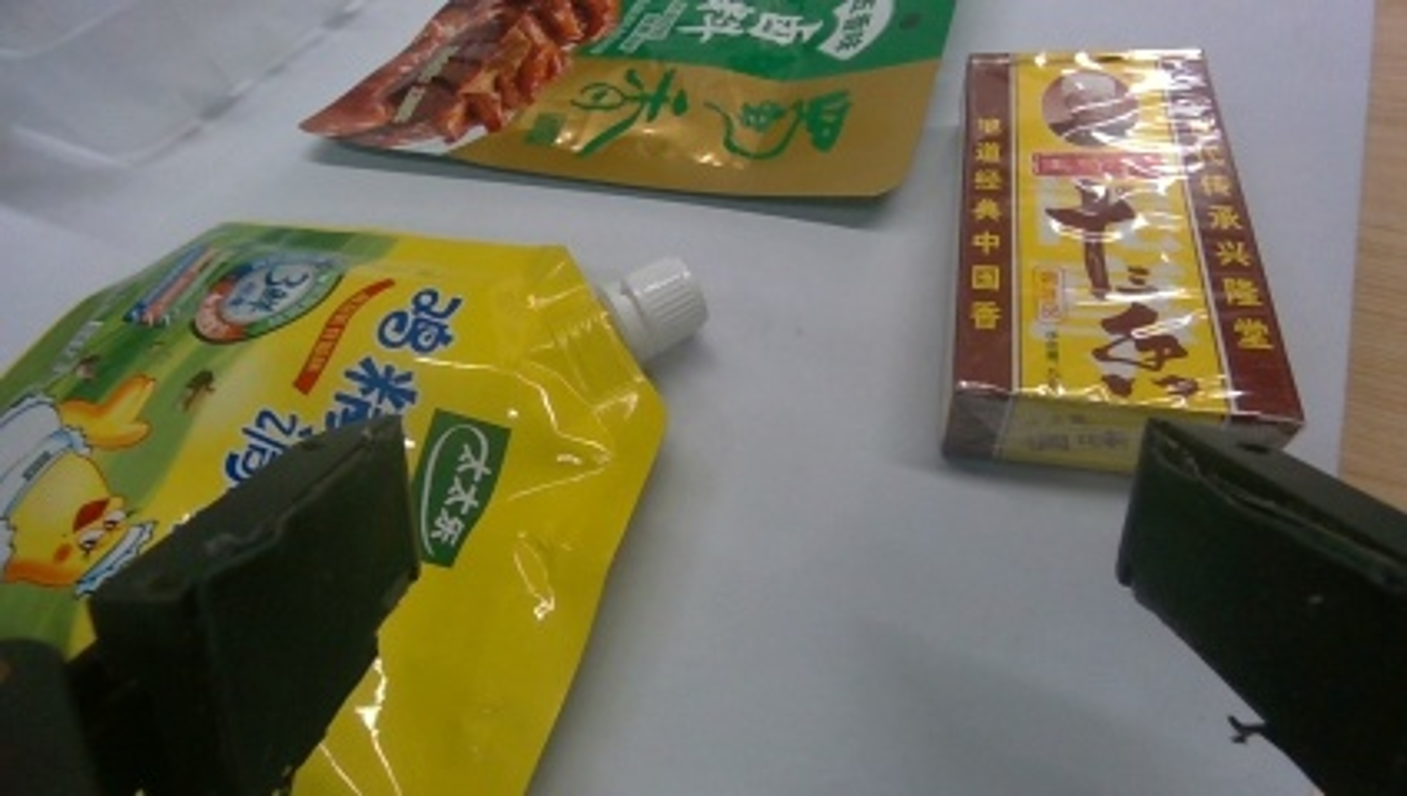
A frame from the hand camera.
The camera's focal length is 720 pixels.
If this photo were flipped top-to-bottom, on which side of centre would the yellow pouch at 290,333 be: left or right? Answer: left
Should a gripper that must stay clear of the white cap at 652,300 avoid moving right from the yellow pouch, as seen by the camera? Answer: yes
